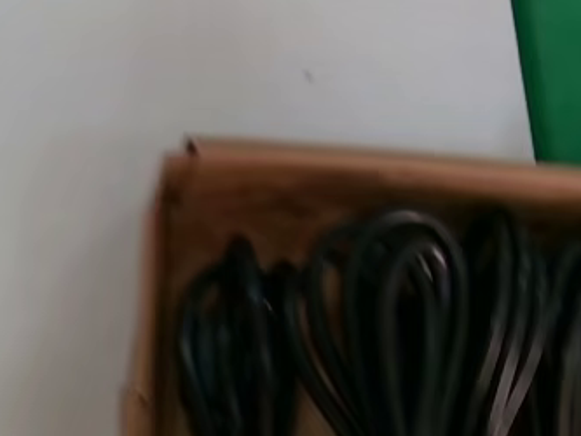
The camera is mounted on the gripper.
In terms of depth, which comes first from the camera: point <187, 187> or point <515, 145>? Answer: point <187, 187>
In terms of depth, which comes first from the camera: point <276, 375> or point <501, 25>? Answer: point <276, 375>
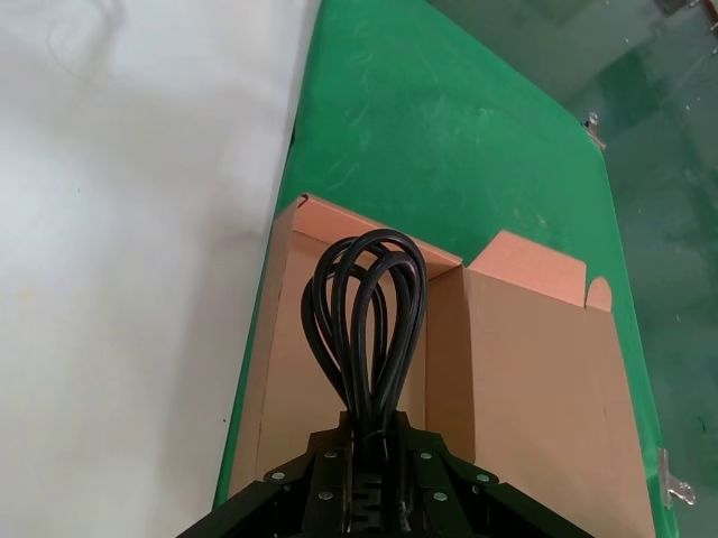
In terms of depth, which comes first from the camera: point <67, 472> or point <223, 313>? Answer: point <67, 472>
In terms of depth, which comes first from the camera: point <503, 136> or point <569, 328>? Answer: point <569, 328>
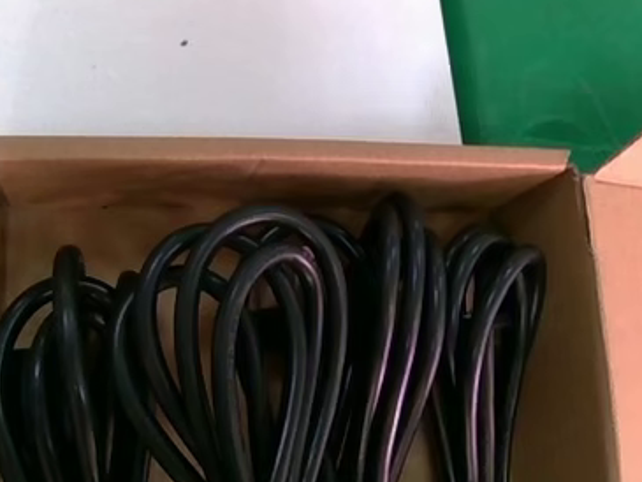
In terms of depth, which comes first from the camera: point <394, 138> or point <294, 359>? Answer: point <294, 359>
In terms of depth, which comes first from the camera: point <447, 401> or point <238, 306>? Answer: point <238, 306>
